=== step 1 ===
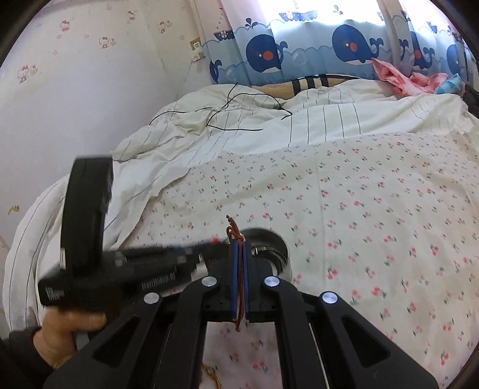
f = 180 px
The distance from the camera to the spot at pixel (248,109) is 774 mm.
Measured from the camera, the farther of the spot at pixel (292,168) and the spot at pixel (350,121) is the spot at pixel (350,121).
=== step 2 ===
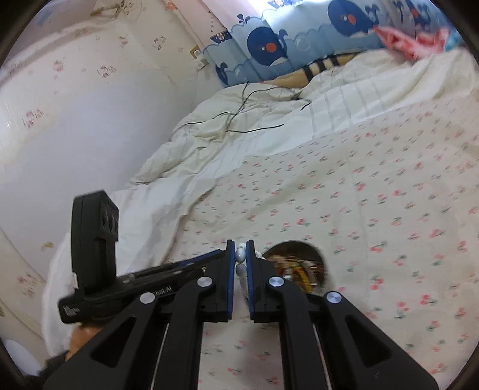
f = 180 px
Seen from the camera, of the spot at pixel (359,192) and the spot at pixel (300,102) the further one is the spot at pixel (300,102).
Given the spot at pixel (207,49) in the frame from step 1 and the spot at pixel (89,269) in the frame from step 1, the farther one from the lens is the spot at pixel (207,49) in the frame from step 1.
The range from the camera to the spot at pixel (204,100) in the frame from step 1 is 805 mm.
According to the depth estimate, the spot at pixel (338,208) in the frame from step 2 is 240 mm from the camera.
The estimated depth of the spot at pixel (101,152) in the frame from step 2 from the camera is 643 mm.
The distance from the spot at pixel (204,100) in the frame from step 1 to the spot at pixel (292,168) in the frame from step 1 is 677 mm.
